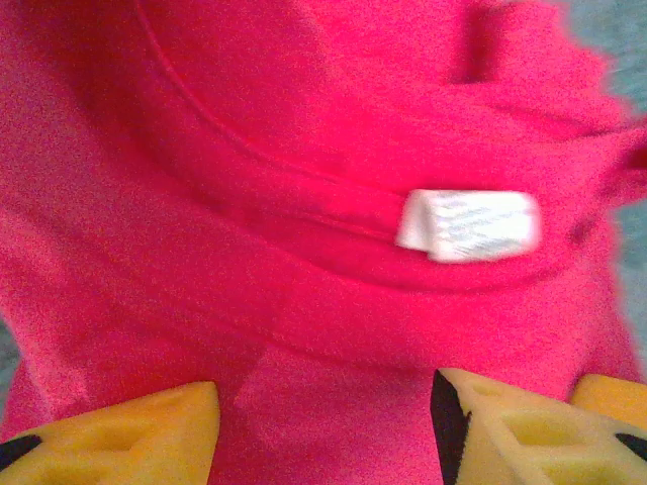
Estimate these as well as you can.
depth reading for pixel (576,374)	0.140 metres
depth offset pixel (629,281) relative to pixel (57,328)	0.189 metres
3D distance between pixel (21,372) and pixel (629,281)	0.349 metres
